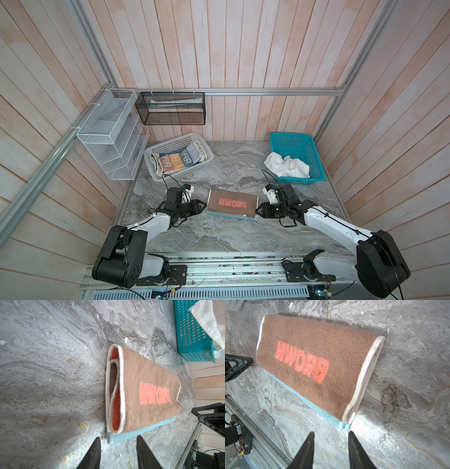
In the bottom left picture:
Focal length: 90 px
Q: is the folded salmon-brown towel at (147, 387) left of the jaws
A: No
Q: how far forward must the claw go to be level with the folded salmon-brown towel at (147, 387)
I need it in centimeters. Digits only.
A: 9.1
